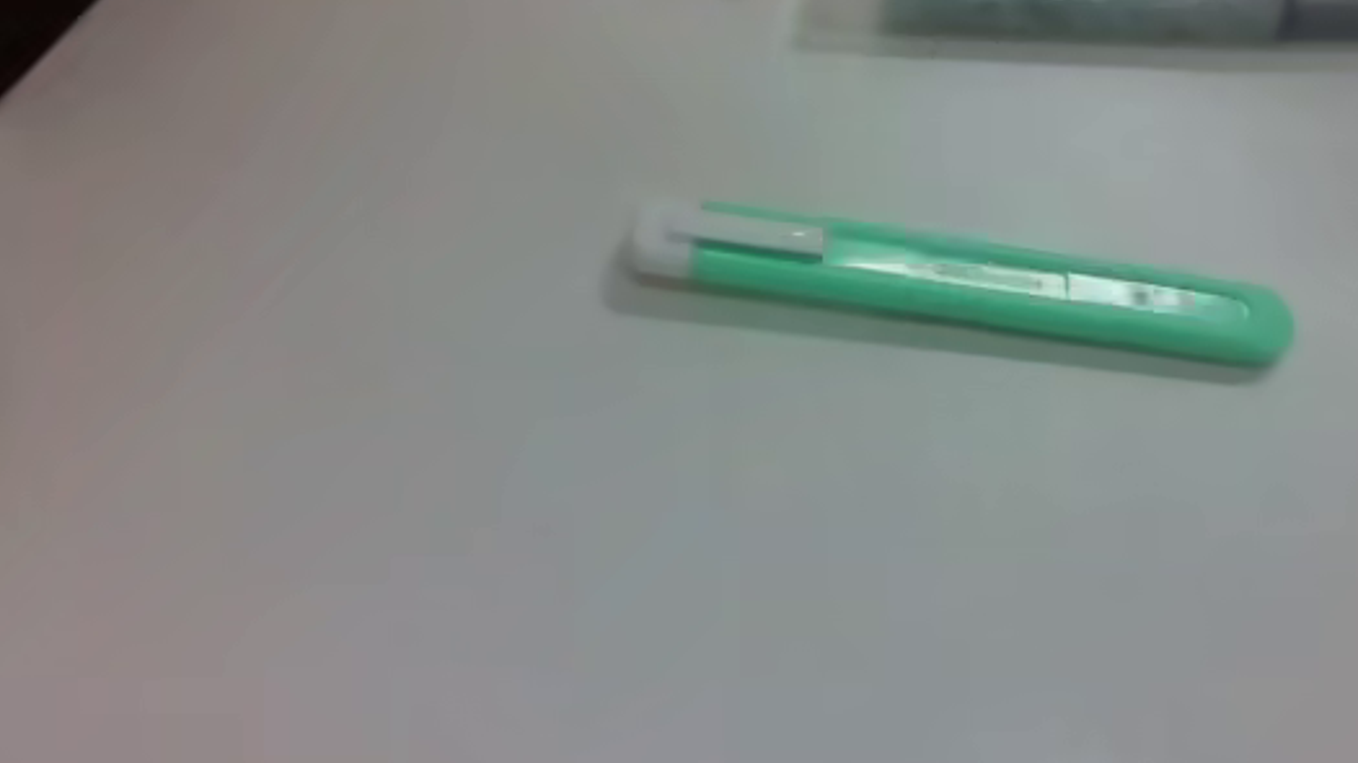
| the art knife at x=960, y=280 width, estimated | 0.7 inches |
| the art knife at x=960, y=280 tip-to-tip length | 5.0 inches |
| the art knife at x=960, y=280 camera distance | 11.6 inches |
